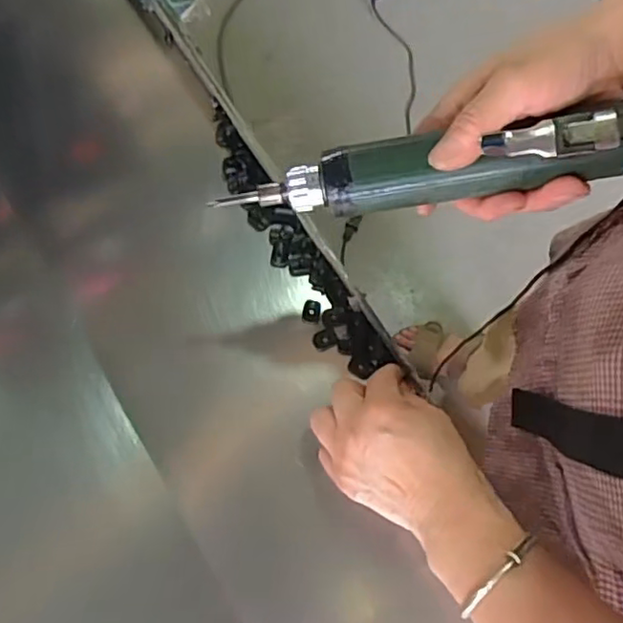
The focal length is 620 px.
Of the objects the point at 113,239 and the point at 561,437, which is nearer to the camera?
the point at 561,437

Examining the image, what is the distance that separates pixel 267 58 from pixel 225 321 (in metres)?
0.643

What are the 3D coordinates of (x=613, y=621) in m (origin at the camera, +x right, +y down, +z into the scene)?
(0.147, 0.151, 0.299)

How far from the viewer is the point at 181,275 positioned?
117.8cm

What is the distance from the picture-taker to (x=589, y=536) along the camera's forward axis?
1.270 ft

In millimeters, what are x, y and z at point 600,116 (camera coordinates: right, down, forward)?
(147, -100, 314)

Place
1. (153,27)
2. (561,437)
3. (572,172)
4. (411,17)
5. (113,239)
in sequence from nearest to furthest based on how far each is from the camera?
(572,172) < (561,437) < (153,27) < (113,239) < (411,17)

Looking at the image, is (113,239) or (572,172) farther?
(113,239)

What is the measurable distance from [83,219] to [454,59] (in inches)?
36.51

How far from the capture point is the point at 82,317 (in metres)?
1.101

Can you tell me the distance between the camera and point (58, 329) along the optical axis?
1.084 m

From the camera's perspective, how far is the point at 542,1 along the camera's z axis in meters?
1.403

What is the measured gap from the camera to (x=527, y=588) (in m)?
0.319

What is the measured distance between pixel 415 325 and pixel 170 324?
48.7 centimetres

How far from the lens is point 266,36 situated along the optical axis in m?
1.417

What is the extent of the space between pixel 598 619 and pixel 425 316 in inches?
38.84

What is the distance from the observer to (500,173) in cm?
33.8

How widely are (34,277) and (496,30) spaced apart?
1.133 meters

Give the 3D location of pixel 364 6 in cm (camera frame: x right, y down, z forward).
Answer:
(12.1, -69.8, 140.7)

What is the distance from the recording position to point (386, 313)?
4.173 ft

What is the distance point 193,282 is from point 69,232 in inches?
9.97

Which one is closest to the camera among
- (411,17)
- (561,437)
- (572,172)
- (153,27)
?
(572,172)

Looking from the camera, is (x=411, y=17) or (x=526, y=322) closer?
(x=526, y=322)
